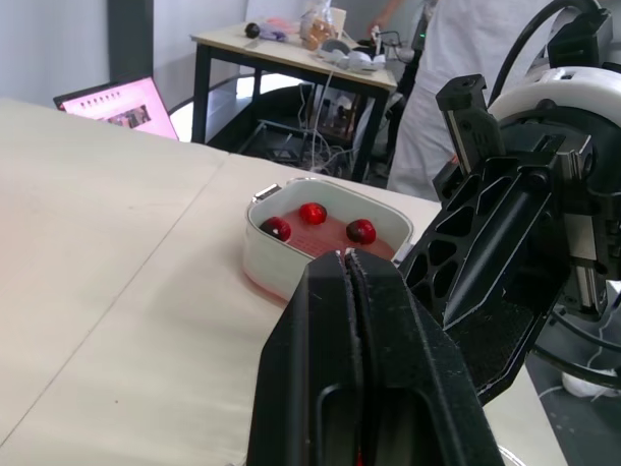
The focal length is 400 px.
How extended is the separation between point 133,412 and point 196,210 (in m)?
0.276

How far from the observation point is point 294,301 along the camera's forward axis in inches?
2.89

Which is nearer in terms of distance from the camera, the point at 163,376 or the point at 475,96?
the point at 475,96

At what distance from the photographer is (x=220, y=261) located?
42.5 centimetres

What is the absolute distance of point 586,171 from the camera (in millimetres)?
110

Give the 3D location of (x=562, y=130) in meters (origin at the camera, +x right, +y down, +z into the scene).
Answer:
(0.074, -0.030, 0.117)

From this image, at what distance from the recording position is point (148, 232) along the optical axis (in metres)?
0.443

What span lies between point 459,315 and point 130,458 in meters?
0.243

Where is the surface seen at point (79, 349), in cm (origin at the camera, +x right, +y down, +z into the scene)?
(-17.7, 8.9, 30.3)

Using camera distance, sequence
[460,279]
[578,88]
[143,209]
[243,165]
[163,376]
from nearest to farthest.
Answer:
1. [460,279]
2. [578,88]
3. [163,376]
4. [143,209]
5. [243,165]

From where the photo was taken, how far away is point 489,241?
0.332ft

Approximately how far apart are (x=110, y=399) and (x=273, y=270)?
163 millimetres

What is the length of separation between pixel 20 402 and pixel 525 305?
0.306 metres

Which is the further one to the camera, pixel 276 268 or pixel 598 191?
pixel 276 268

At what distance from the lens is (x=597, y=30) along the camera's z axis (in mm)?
143

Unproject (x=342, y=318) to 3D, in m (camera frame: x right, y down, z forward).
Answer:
(0.005, 0.014, 0.066)

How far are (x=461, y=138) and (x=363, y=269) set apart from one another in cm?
6.9

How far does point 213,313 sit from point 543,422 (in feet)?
0.980

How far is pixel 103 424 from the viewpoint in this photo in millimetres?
259

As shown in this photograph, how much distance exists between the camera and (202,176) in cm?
57.8

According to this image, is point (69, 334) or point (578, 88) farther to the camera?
point (69, 334)

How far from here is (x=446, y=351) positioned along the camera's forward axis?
6.3 centimetres

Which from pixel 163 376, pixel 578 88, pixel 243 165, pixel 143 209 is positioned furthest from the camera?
pixel 243 165
